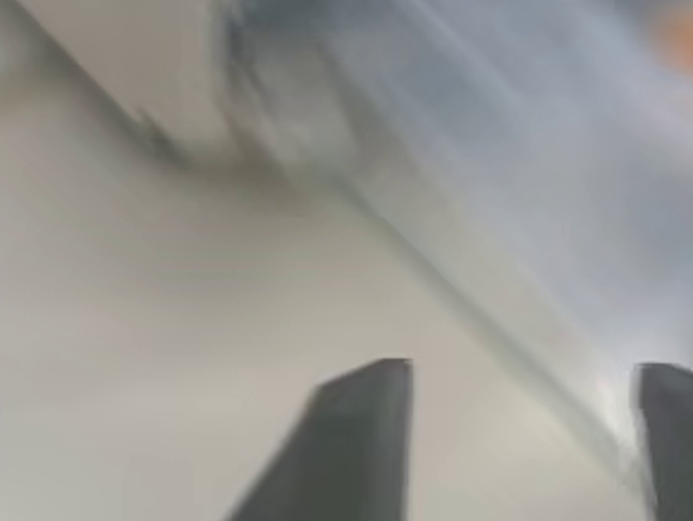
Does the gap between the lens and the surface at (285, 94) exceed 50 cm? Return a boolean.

False

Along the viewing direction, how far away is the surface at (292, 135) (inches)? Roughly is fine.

From the viewpoint of this photo, the surface at (292, 135) is 9 in away.

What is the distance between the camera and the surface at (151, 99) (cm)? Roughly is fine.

From the lens, the surface at (151, 99) is about 24 cm away.

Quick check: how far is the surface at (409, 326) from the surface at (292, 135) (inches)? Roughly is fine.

The estimated distance from the surface at (292, 135) to the surface at (409, 326) is 2 in.

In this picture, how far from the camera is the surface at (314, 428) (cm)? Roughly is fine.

Measured from the camera, the surface at (314, 428) is 8 cm away.

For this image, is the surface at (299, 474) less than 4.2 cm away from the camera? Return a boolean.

False

